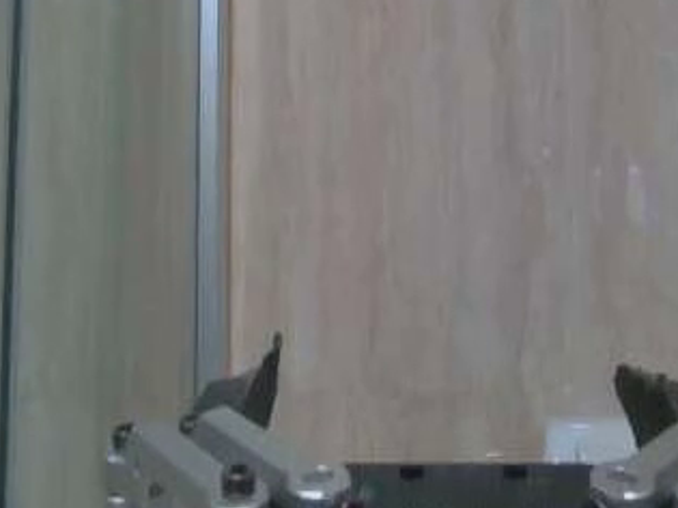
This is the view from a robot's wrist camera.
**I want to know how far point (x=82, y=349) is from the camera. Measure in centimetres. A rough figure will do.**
about 63cm

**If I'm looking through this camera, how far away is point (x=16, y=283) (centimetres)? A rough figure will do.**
about 51cm

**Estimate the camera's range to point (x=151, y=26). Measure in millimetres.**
about 778mm

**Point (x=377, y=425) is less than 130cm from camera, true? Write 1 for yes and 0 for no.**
1

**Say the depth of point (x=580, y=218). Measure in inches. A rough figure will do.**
about 32in

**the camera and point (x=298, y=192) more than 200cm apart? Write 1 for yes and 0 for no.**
0

